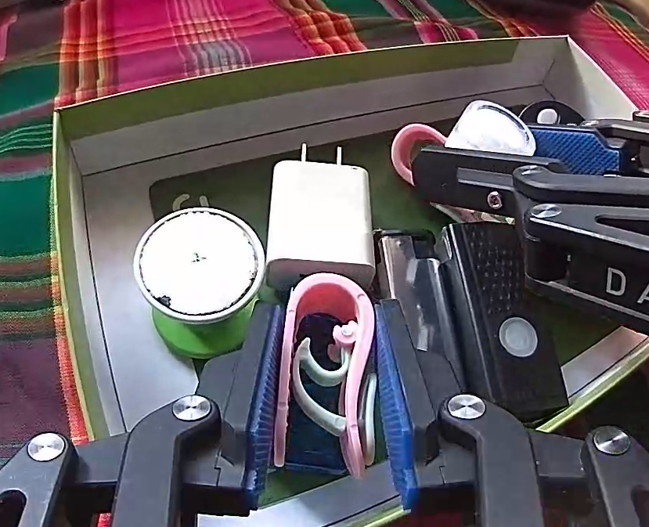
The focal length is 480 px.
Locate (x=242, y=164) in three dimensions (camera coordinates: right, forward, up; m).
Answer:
(-0.032, 0.180, 0.037)

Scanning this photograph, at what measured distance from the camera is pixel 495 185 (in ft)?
0.42

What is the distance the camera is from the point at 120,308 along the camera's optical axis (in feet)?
0.47

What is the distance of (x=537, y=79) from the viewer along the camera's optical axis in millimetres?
227

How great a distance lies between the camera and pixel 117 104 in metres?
0.15

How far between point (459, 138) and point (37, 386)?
16.1 centimetres

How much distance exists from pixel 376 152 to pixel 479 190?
7.0 centimetres

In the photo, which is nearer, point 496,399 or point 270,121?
point 496,399

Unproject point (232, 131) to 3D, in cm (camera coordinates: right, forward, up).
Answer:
(-3.5, 17.7, 5.0)

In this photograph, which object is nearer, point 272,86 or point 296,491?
point 296,491

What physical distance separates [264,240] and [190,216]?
4.1 cm

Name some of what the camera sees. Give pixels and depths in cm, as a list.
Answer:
- pink U-shaped clip [328,284]: 11.9 cm
- black key fob [504,318]: 13.5 cm
- green spool [199,271]: 11.9 cm
- white charger plug [320,224]: 14.6 cm

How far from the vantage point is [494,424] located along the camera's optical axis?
0.252 feet

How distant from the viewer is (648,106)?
261 mm

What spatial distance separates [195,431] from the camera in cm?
7.7

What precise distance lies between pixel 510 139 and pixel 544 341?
0.07 metres

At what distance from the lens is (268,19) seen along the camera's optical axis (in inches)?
9.56
